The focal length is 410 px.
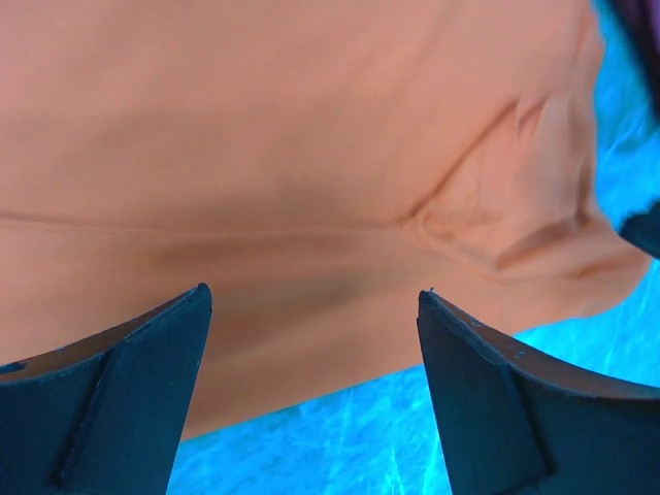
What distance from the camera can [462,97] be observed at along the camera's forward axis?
26.3 centimetres

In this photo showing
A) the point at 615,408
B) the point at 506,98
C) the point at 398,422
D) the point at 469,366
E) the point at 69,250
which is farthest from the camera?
the point at 506,98

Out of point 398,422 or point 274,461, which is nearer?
point 274,461

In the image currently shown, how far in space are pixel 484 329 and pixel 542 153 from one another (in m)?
0.261

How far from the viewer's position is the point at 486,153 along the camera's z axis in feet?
0.911

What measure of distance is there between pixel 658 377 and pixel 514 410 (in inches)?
20.07

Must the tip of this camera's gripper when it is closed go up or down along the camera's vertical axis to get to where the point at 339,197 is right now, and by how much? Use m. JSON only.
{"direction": "up", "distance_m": 0.046}

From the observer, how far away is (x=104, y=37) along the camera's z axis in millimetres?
161

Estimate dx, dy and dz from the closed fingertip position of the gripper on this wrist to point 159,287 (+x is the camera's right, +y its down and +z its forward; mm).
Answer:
(-69, -1, 28)

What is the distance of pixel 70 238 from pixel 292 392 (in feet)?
0.419

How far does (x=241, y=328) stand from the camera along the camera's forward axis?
0.197 m

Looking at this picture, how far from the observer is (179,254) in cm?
18.1

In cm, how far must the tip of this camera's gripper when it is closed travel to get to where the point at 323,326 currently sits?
7.5

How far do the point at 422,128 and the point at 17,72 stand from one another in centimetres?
20.0

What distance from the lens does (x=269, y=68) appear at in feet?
0.644

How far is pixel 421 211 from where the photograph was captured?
0.821 feet

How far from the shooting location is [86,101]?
0.523 feet

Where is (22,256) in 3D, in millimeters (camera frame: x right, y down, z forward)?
(-117, 2, 152)

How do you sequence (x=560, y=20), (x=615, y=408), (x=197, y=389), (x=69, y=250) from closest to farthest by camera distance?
(x=615, y=408)
(x=69, y=250)
(x=197, y=389)
(x=560, y=20)

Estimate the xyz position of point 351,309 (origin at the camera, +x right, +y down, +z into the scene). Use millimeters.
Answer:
(13, 34, 228)

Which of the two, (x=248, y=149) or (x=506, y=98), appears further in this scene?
(x=506, y=98)

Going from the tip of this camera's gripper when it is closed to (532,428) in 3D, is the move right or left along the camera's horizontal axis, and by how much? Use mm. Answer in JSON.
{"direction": "right", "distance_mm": 39}

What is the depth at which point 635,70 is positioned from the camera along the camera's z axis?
0.377 metres

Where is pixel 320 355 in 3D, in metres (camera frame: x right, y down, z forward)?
(-0.005, 0.057, 0.221)

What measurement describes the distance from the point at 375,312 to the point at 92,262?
0.148m

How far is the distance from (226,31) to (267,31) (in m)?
0.021
